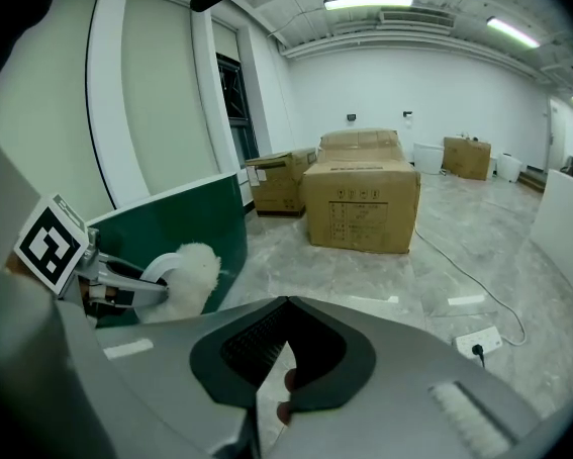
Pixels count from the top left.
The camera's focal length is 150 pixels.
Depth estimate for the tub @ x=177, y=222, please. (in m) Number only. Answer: 0.40
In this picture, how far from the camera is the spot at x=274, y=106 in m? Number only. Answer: 1.82
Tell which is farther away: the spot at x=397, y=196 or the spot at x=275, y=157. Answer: spot at x=275, y=157
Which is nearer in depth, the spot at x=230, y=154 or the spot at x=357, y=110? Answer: spot at x=230, y=154
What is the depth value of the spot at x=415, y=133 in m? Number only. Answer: 1.96
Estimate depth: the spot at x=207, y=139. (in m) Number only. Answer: 1.21
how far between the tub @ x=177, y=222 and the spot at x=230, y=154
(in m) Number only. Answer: 1.13
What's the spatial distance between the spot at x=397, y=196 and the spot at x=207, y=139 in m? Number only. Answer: 1.55
